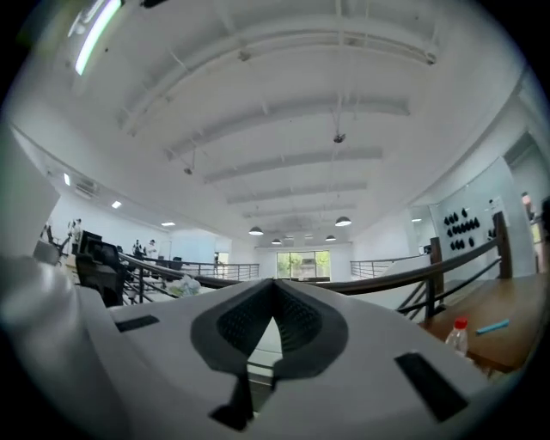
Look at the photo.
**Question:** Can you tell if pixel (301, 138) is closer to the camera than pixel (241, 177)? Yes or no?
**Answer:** Yes.

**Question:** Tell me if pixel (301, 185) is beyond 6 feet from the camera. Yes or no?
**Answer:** Yes.

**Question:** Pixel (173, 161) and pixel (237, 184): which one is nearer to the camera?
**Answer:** Pixel (173, 161).

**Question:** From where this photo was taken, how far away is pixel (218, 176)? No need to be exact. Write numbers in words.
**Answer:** Twelve feet.

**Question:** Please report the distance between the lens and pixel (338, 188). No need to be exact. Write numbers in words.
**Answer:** Thirteen feet.

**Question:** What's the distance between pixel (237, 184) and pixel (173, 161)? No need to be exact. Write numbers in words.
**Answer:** Seven feet.

